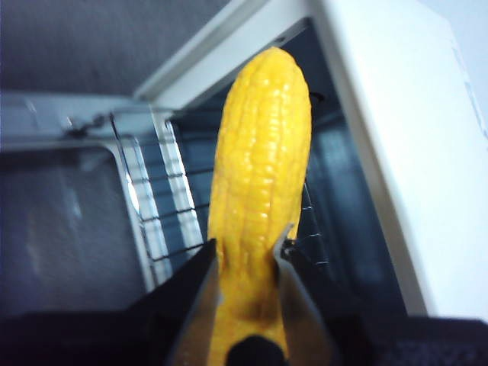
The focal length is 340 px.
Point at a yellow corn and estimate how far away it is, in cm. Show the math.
Location: (263, 145)
Opposite edges: (241, 339), (273, 47)
Apparent size = sqrt((273 - 241)^2 + (339 - 47)^2) = 294 px
Real size: about 10.7 cm
Distance = focal length * real size / apparent size = 340 * 10.7 / 294 = 12.4 cm
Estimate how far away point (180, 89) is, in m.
0.245
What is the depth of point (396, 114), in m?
0.161
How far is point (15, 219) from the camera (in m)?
0.217
